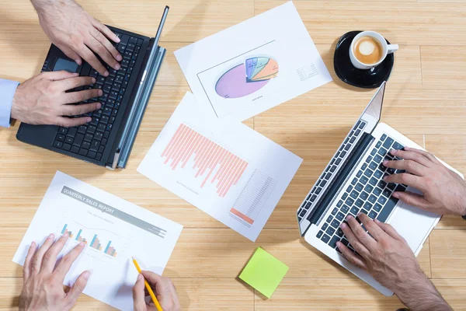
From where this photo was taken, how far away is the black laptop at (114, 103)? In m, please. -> 1.34
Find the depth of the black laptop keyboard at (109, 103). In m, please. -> 1.34
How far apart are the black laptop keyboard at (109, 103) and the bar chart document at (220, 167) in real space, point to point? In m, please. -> 0.27
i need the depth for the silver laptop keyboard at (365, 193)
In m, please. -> 1.34
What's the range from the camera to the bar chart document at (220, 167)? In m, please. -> 1.38
